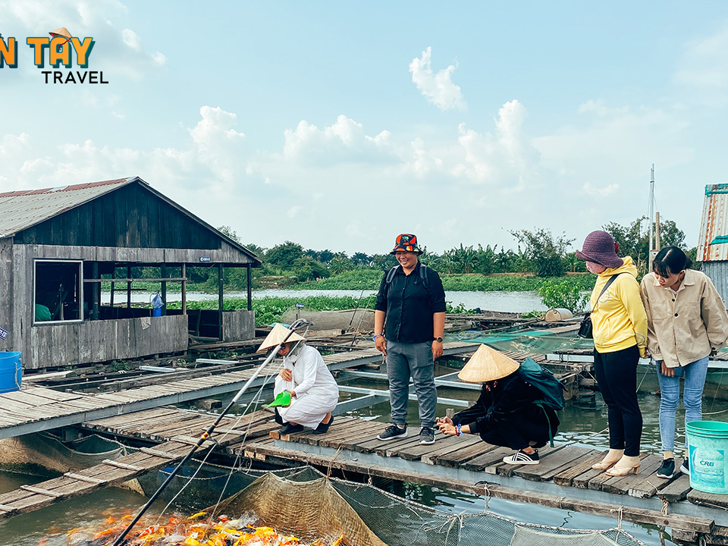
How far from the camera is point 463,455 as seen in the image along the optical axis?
5.20 meters

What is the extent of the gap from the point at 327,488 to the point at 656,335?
2593mm

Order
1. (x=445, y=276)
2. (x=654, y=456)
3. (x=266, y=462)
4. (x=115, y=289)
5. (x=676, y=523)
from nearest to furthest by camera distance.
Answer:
(x=676, y=523) → (x=654, y=456) → (x=266, y=462) → (x=115, y=289) → (x=445, y=276)

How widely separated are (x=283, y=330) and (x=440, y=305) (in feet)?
4.82

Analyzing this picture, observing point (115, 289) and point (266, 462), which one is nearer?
point (266, 462)

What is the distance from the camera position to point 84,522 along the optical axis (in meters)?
6.36

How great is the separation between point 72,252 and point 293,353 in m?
8.20

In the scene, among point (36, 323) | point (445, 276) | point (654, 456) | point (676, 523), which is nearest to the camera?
point (676, 523)

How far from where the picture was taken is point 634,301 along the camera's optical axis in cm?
420

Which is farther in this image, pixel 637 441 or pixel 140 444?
pixel 140 444

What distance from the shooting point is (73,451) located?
296 inches

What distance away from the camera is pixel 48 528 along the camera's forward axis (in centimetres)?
634

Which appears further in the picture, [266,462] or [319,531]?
[266,462]

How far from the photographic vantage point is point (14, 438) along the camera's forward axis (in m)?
8.19

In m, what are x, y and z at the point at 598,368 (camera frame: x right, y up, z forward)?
(1.59, -0.64, 4.36)

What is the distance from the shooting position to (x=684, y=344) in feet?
13.8

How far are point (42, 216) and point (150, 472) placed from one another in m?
8.00

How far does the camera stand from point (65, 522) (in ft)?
21.1

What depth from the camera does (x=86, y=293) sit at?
1542 centimetres

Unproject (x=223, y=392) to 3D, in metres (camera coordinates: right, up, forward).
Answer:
(-1.96, -1.67, 9.19)

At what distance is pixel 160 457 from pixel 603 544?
4053mm

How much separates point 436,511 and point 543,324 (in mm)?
14287

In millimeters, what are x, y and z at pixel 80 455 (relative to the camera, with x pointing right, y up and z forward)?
(-3186, -2054, 7472)
